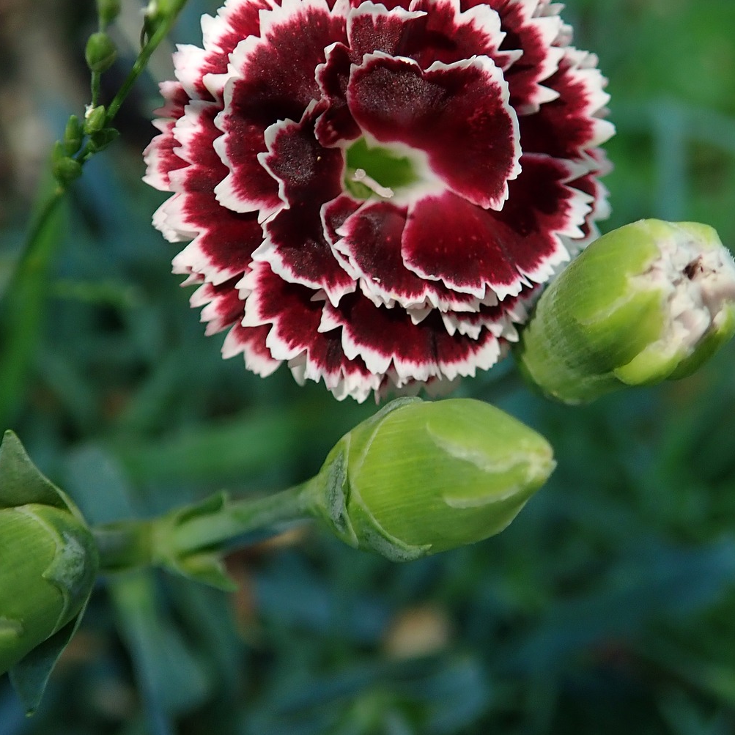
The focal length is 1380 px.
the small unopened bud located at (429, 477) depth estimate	105 millimetres
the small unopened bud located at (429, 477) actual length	19 millimetres
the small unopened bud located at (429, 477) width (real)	12 millimetres
